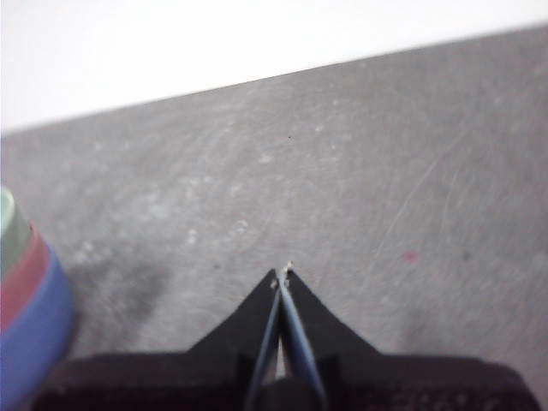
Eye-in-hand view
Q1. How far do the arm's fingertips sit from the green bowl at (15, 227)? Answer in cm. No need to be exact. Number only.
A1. 20

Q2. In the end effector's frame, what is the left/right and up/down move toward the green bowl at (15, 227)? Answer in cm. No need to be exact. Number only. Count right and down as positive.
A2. -17, 3

